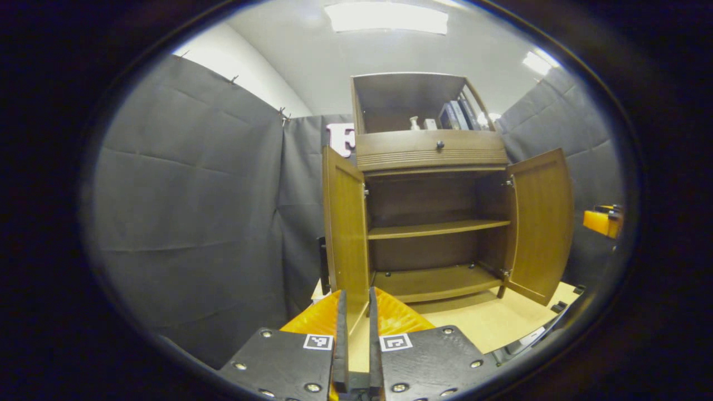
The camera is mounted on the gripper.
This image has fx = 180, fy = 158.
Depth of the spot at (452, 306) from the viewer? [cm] Maybe 57.5 centimetres.
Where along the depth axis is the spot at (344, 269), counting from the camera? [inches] Estimated at 15.8 inches.
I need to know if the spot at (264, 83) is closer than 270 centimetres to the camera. yes
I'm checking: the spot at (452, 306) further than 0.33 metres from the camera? yes
